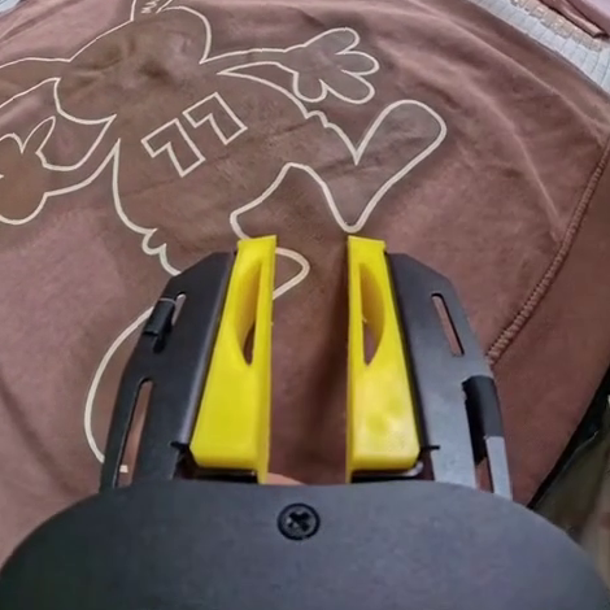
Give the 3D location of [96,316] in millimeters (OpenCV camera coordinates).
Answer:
(-149, 13, 239)

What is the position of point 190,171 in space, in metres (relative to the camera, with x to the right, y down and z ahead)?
(-0.094, -0.105, 0.272)

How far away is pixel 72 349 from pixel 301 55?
1.109 ft

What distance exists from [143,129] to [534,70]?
0.436 meters

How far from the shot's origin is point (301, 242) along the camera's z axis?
25.7 centimetres

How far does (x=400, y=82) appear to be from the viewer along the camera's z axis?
302 millimetres

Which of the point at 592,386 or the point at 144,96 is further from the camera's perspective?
the point at 144,96

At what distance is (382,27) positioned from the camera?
1.063 feet

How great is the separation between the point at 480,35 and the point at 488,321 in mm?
359

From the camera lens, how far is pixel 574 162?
27.3cm

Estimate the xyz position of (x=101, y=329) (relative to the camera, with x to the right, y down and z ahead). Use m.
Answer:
(-0.143, 0.021, 0.237)

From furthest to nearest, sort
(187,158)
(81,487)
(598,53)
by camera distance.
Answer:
(598,53)
(187,158)
(81,487)

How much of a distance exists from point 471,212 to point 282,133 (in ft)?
0.560

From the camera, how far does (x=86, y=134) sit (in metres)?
0.279

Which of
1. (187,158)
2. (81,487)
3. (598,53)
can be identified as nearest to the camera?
(81,487)

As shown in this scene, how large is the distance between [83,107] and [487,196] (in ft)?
1.281

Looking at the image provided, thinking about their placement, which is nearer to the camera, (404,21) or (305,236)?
(305,236)

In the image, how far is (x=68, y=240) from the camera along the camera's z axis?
25.2 cm

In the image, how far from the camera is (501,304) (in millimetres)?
241

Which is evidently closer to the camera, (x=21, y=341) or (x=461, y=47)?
(x=21, y=341)

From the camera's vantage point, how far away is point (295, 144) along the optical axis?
28.0cm

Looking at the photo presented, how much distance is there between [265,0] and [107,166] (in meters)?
0.279

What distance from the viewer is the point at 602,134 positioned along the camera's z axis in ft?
0.937
